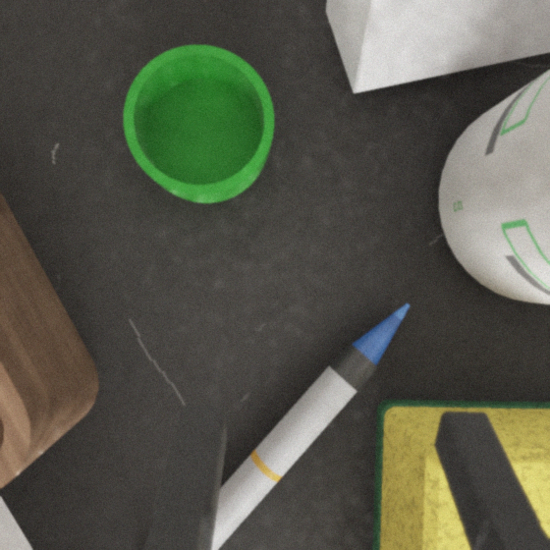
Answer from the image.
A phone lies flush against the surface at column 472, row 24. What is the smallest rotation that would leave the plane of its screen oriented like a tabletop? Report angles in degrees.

71 degrees

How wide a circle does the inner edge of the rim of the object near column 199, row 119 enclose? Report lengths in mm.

29 millimetres

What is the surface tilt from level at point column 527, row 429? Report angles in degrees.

90 degrees

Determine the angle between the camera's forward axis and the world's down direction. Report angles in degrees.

3 degrees

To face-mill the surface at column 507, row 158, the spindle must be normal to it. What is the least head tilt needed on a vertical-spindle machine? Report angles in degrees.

90 degrees

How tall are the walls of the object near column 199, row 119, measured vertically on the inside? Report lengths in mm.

13 millimetres

